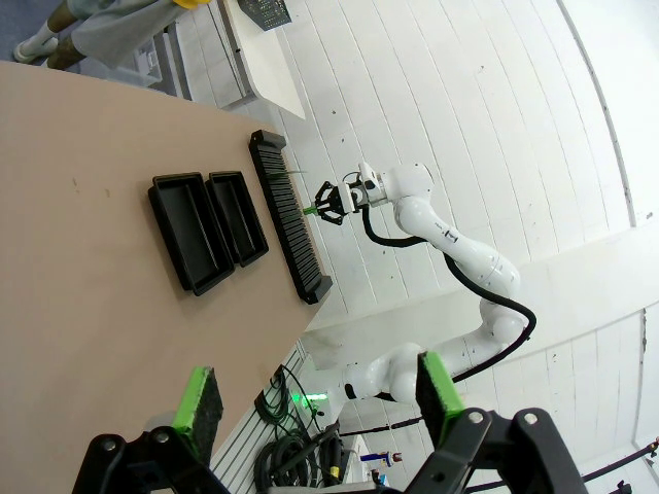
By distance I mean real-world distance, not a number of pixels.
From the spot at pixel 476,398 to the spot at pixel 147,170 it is 7.6 feet.
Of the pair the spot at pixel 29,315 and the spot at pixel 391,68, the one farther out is the spot at pixel 391,68.
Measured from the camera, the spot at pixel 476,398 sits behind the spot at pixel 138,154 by 5.4 feet.
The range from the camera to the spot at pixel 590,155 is 5.8 feet.
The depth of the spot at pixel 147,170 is 1.7 feet.
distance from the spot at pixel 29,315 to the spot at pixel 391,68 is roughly 7.0 feet
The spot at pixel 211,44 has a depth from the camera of 7.0 feet.
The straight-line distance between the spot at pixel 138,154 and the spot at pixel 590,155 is 7.5 feet.
